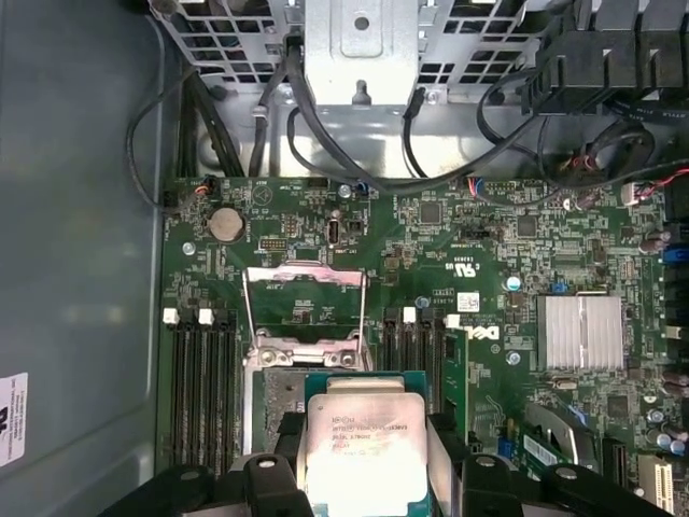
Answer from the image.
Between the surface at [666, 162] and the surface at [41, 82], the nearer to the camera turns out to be the surface at [41, 82].
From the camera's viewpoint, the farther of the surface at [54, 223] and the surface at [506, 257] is the surface at [506, 257].
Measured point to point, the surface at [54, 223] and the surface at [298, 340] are 138 mm apart.
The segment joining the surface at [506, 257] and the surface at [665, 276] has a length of 95 mm.
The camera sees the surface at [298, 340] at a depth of 253 mm.
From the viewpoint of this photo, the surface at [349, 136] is 276 mm away.
